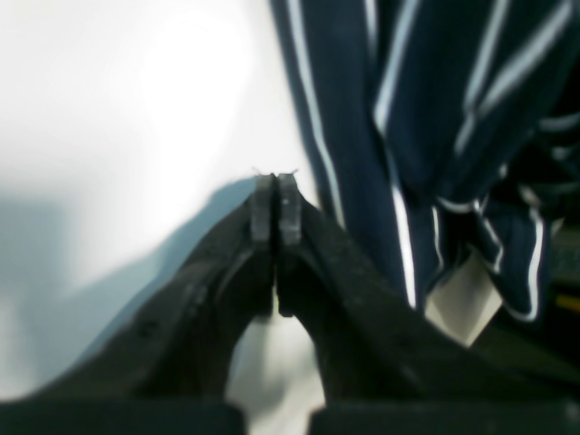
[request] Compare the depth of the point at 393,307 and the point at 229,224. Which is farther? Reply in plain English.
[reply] Between the point at 393,307 and the point at 229,224, the greater distance from the camera belongs to the point at 229,224.
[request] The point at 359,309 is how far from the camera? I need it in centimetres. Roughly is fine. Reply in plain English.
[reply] The camera is separated from the point at 359,309 by 6 centimetres.
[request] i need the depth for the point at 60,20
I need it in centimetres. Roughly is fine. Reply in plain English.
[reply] The camera sees the point at 60,20 at a depth of 8 centimetres.
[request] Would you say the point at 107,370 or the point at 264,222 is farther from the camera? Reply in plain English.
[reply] Checking the point at 107,370 against the point at 264,222, the farther from the camera turns out to be the point at 264,222.
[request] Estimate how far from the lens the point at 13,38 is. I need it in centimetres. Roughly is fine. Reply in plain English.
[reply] Relative to the camera, the point at 13,38 sits at a depth of 8 centimetres.
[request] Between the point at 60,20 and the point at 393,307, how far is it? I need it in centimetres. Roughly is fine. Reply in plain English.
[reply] The distance of the point at 393,307 from the point at 60,20 is about 10 centimetres.
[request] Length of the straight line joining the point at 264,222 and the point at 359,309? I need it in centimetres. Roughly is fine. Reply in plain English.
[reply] Between the point at 264,222 and the point at 359,309, the distance is 4 centimetres.
